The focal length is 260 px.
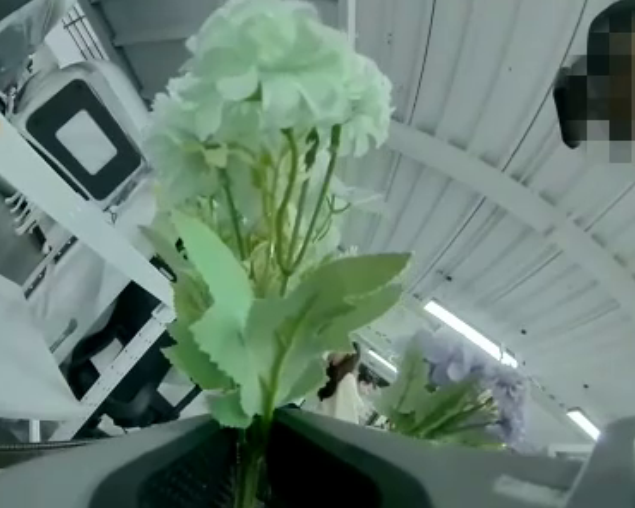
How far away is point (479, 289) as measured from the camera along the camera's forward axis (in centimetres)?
258.9

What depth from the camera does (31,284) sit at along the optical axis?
51.8 centimetres

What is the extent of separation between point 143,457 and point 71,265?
0.96m

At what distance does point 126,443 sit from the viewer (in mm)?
50

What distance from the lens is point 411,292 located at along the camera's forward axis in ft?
10.93

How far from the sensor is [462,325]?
91.94 inches

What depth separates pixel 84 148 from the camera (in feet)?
1.06

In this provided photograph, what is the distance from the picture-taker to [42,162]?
6.79 inches

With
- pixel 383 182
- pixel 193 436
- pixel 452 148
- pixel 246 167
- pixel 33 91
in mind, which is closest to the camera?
pixel 193 436

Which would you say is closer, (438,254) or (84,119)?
(84,119)

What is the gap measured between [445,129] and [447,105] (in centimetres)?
17.2

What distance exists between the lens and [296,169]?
97mm

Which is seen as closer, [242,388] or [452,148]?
[242,388]

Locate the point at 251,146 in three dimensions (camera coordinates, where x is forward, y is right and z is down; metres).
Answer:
(0.089, -0.022, -0.039)

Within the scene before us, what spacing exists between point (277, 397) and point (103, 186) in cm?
51.4

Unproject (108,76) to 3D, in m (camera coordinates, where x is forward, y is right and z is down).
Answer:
(0.314, -0.328, -0.330)

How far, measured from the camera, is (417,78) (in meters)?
1.44

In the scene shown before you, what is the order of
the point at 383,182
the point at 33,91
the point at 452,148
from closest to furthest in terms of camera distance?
the point at 33,91, the point at 452,148, the point at 383,182

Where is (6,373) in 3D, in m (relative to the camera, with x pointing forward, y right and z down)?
(0.233, -0.594, 0.222)

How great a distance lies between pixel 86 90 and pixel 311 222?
49.2 centimetres

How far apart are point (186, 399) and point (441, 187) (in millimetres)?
2216

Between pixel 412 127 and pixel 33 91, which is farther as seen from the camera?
pixel 412 127

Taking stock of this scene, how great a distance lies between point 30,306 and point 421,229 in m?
2.75
